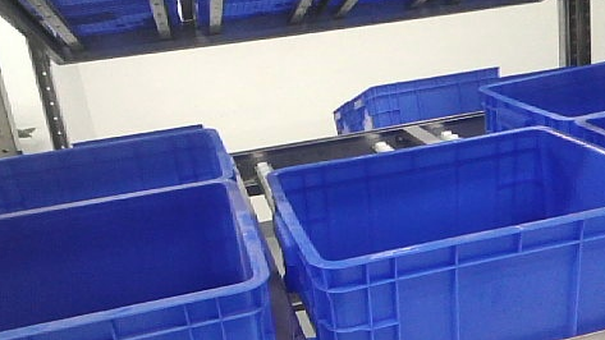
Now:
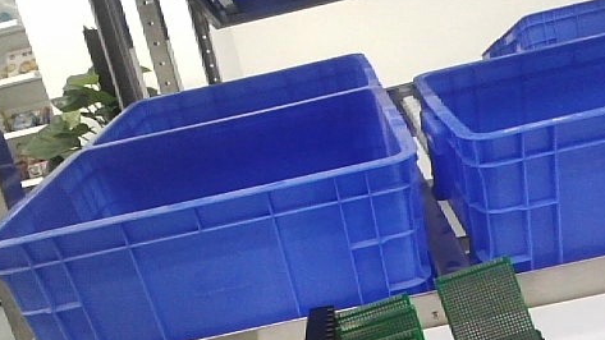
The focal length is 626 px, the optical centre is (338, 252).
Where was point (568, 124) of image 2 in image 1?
[407, 256]
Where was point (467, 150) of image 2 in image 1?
[316, 272]
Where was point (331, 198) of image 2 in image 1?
[181, 323]
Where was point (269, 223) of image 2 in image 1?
out of view
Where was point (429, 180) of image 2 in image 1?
[280, 271]
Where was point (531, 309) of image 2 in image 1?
out of view
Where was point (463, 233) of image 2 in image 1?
[313, 333]
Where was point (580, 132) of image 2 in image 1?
[417, 262]
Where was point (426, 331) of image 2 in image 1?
out of view
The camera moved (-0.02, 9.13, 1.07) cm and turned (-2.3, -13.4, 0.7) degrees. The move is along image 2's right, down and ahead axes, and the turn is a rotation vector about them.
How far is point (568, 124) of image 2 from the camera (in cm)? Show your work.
Same point in image 1: (407, 256)
Lens distortion: small
Corrected for the turn = (407, 256) rotated by (2.3, 13.4, -0.7) degrees = (562, 228)
Disparity in y = 228 - 124 = 104 px
Pixels from centre = 228 - 252 = -24 px
Depth = (focal length · move down - pixels from centre · move ahead) / disparity = (626 · 9.13 - (-24) · 1.07) / 104 = (5715.38 - (-25.68)) / 104 = 5741.06 / 104 = 55.2 cm
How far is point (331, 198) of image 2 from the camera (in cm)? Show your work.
Same point in image 1: (181, 323)
Lens distortion: small
Corrected for the turn = (181, 323) rotated by (2.3, 13.4, -0.7) degrees = (332, 297)
Disparity in y = 297 - 198 = 99 px
Pixels from centre = 297 - 252 = 45 px
Depth = (focal length · move down - pixels from centre · move ahead) / disparity = (626 · 9.13 - 45 · 1.07) / 99 = (5715.38 - 48.15) / 99 = 5667.23 / 99 = 57.2 cm
